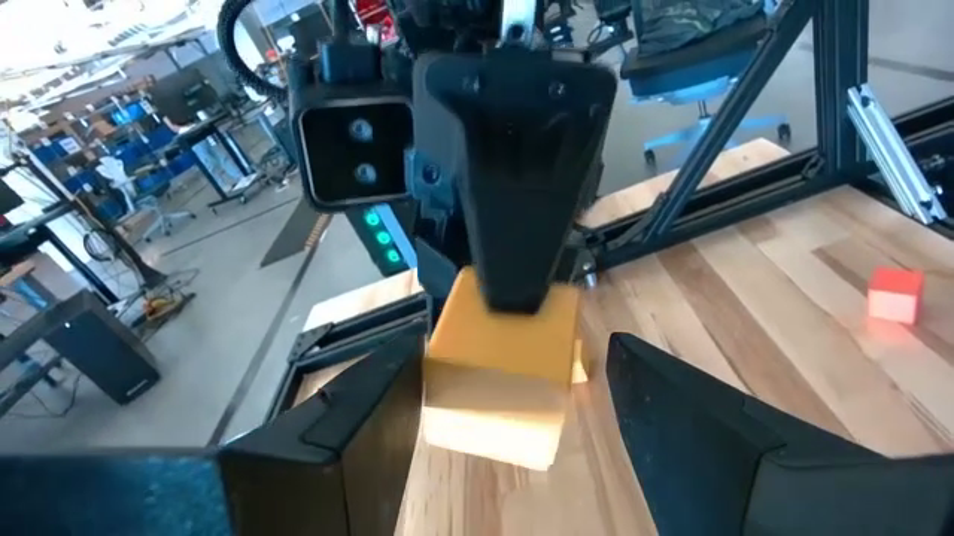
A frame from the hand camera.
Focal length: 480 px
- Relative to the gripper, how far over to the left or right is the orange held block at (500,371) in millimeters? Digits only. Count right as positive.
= -6
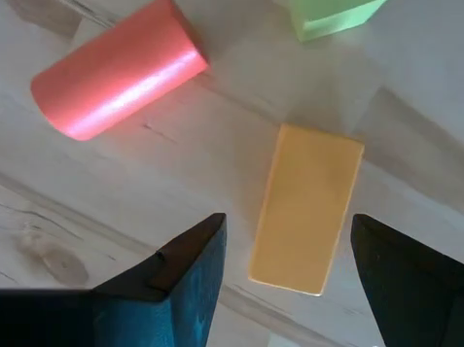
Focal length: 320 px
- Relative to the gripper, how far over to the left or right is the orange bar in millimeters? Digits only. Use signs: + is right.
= 4
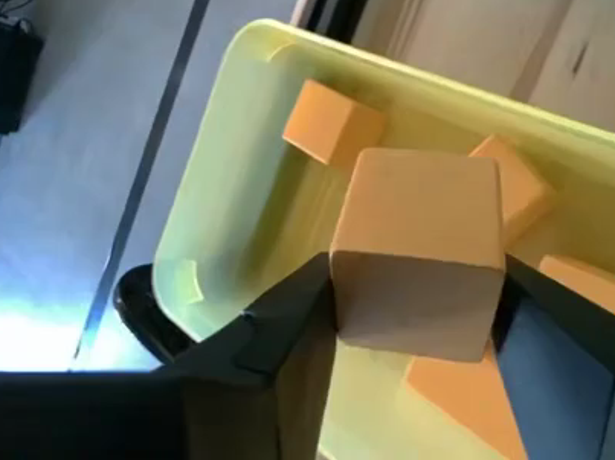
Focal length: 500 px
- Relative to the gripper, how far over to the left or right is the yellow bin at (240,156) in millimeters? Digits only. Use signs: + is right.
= -69
